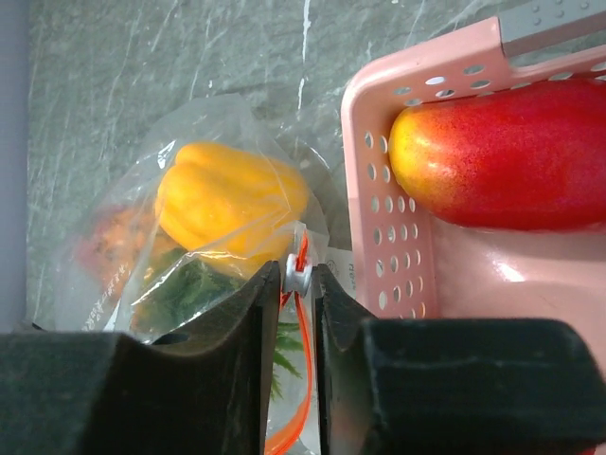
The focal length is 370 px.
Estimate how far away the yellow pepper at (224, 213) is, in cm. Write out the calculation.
Real size ≈ 6.7 cm
Opposite edges: (205, 259), (251, 153)
Apparent size = √((251 − 205)² + (259 − 153)²) = 116 px
Depth = focal length × real size / apparent size = 370 × 6.7 / 116 = 21.4 cm
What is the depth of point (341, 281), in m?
0.26
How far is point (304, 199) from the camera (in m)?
0.21
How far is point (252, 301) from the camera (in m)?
0.10
